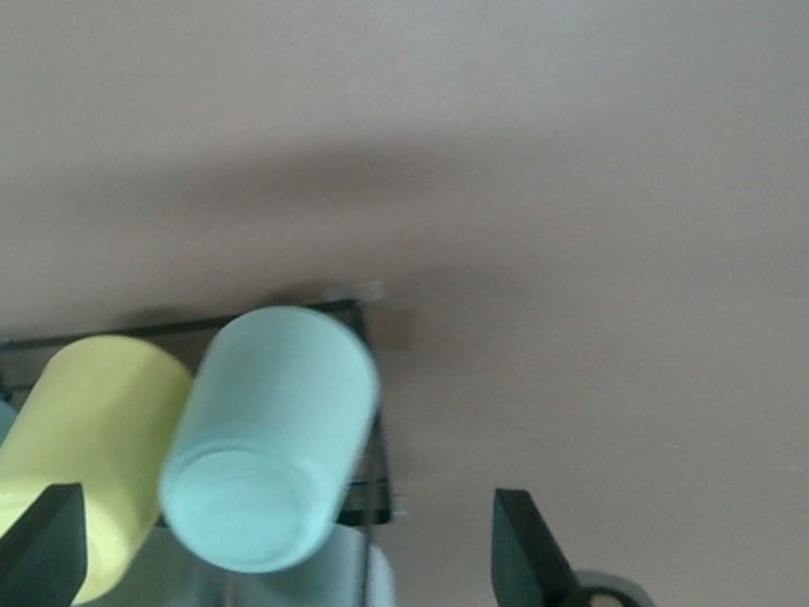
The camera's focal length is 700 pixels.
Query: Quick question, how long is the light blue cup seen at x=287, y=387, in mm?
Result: 98
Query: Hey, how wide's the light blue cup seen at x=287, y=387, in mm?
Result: 63
